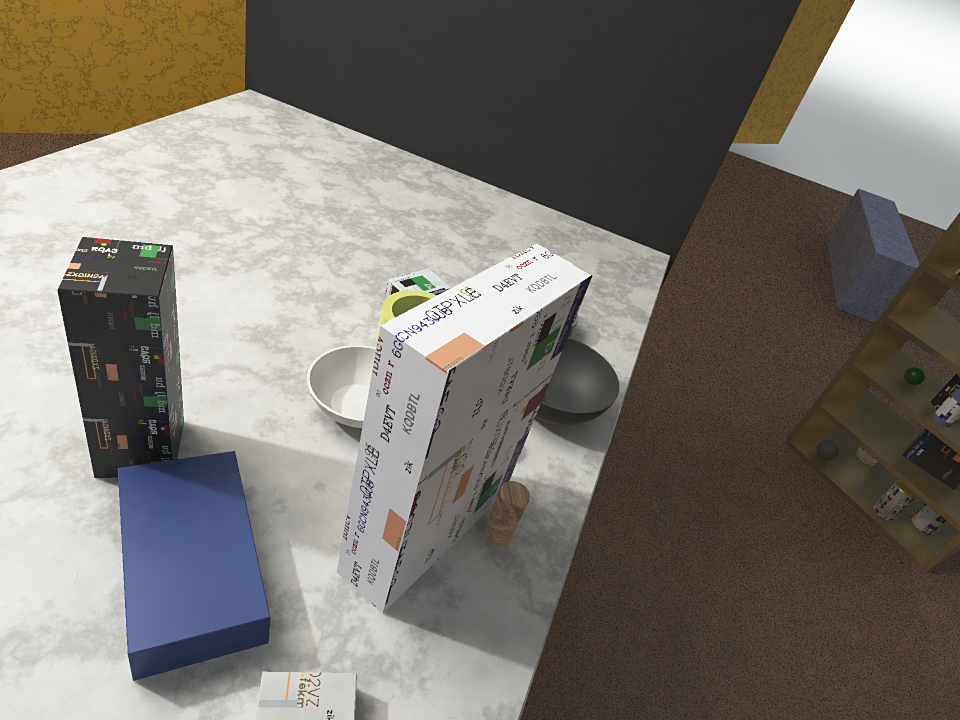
- true distance the cylinder located at (506, 513) to the box located at (124, 351): 35.7 centimeters.
- distant one of the box located at (124, 351), the cylinder located at (506, 513): The cylinder.
- closer: the spot at pixel (95, 391) or the spot at pixel (459, 336): The spot at pixel (459, 336).
